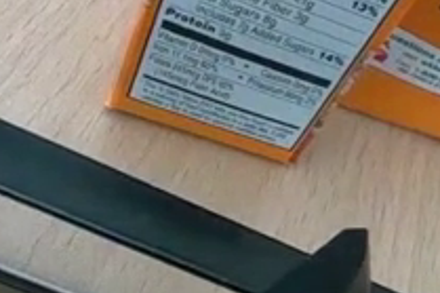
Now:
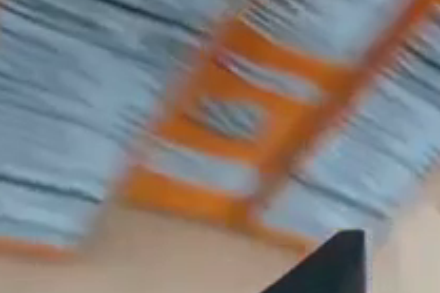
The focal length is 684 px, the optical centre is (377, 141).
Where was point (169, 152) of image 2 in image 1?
[409, 44]
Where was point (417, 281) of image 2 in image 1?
out of view
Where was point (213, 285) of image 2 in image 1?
out of view
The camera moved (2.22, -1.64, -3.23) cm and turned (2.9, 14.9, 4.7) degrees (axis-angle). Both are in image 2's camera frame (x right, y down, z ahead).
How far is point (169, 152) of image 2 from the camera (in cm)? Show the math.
Same point in image 1: (409, 44)
Lens distortion: small
Corrected for the turn = (409, 44) rotated by (-2.9, -14.9, -4.7) degrees = (222, 82)
Shift in y = 82 − 152 = -70 px
Pixels from centre = 82 − 141 = -59 px
Depth = (focal length × move down − pixels from centre × move ahead) ÷ shift = (684 × (-1.64) − (-59) × (-3.23)) ÷ (-70) = (-1121.76 − 190.57) ÷ (-70) = -1312.33 ÷ (-70) = 18.7 cm
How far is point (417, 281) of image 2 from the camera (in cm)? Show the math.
Same point in image 1: out of view, so can't triangulate
Depth ≈ 50.9 cm
